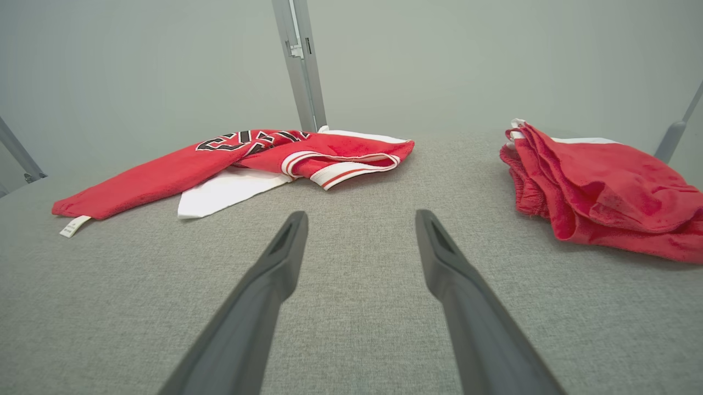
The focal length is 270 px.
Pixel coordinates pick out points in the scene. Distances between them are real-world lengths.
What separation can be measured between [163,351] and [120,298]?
0.078 meters

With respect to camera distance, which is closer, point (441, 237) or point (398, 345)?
point (441, 237)

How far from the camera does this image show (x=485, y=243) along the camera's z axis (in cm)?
23.1

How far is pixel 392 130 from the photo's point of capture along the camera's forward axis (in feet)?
2.505

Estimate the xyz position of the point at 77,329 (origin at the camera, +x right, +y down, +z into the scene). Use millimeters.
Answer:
(-219, 106, 206)

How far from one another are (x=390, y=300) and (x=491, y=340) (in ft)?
0.477

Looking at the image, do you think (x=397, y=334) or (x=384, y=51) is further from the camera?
(x=384, y=51)

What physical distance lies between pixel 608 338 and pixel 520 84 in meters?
0.689

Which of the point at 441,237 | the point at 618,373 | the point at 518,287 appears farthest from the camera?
the point at 518,287

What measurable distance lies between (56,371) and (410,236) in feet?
0.954

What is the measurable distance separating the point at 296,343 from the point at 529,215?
0.755 ft

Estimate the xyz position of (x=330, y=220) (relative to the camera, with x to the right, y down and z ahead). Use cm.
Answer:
(-2.0, 2.4, 27.3)

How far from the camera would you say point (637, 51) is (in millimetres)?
610

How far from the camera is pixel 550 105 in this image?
69.6 centimetres

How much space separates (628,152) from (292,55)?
66.6cm

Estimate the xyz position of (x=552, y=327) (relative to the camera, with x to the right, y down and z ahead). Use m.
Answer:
(0.131, 0.086, 0.173)

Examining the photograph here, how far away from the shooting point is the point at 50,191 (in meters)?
0.431

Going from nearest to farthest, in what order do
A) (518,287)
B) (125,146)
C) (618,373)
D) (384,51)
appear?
(618,373) < (518,287) < (384,51) < (125,146)

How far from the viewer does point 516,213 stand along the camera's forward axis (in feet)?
0.845

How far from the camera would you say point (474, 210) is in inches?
10.46

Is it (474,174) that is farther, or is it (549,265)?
(474,174)

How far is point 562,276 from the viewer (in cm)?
20.0

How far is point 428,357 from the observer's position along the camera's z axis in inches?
6.59
